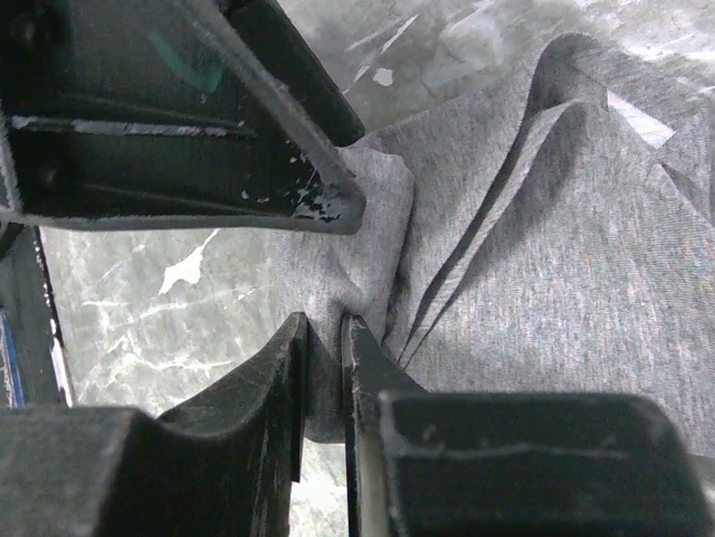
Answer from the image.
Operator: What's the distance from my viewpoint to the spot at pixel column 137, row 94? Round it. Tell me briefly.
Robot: 11 centimeters.
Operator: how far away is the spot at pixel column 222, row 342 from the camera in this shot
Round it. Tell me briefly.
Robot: Roughly 21 centimeters from the viewpoint.
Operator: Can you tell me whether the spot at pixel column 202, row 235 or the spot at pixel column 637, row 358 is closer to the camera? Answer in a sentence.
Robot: The spot at pixel column 637, row 358 is closer to the camera.
